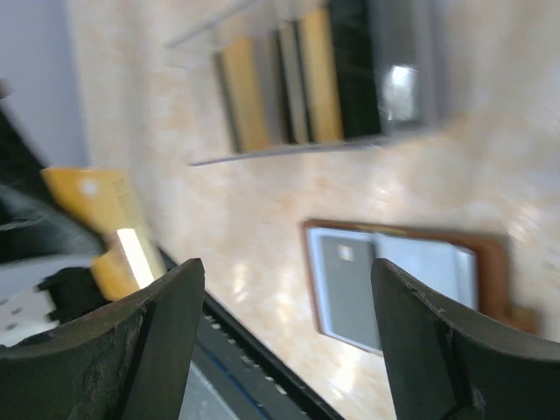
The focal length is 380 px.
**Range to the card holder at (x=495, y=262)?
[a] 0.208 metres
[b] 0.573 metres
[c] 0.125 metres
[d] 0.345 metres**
[a]

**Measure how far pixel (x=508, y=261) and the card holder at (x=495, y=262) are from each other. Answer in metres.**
0.007 metres

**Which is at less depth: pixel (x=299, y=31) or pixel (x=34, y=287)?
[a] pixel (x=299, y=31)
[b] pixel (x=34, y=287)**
[a]

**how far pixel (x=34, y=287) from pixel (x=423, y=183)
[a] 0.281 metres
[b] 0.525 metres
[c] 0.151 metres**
[b]

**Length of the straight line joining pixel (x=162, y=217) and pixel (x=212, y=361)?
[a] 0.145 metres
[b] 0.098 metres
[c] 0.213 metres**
[c]

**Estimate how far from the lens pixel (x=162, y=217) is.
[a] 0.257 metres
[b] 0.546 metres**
[b]

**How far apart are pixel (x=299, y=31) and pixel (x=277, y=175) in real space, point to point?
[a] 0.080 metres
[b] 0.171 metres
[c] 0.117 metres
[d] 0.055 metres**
[c]

